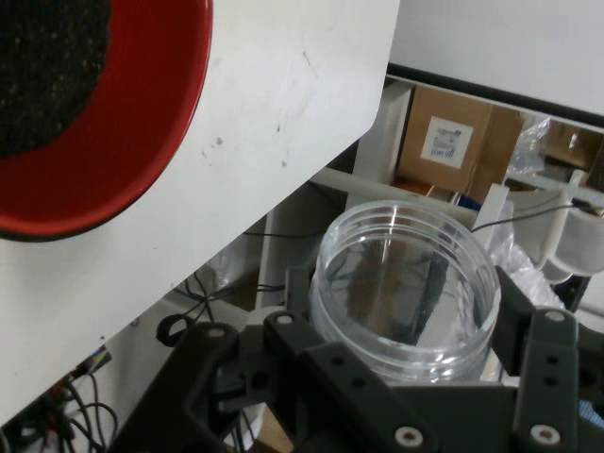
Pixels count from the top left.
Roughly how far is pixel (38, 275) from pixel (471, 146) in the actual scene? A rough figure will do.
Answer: 114cm
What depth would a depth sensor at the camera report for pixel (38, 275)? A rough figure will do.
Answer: 31cm
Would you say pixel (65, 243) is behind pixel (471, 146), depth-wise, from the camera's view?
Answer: no
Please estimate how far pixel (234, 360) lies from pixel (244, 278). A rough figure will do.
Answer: 159cm
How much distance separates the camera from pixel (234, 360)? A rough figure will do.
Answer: 14cm
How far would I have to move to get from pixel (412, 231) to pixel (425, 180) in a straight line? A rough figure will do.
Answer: 121cm
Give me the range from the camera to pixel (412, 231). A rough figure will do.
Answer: 22cm
